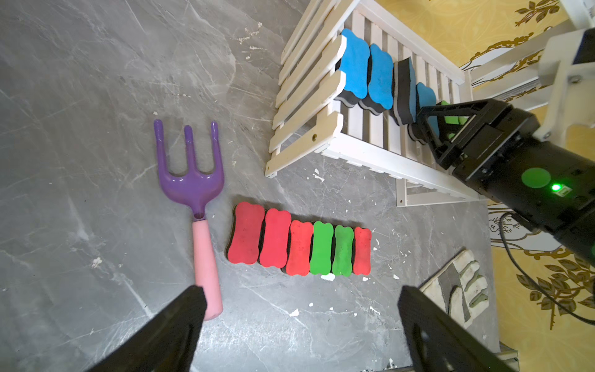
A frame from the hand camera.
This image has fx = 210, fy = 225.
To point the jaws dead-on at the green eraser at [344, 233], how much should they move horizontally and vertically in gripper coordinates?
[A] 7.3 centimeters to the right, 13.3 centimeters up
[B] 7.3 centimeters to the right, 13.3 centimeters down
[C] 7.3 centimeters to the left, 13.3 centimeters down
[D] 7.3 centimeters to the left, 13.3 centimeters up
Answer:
[B]
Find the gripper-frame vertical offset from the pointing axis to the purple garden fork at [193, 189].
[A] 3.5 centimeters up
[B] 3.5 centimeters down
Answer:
[B]
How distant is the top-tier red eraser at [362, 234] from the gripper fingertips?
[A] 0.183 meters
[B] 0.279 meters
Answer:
[B]
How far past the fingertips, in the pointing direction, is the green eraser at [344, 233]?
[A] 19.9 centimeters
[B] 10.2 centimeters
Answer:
[A]
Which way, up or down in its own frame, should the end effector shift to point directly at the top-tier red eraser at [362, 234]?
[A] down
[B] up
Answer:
[A]
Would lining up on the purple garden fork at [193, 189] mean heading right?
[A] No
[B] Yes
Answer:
[A]
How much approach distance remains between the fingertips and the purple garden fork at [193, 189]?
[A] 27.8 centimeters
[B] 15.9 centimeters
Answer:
[B]
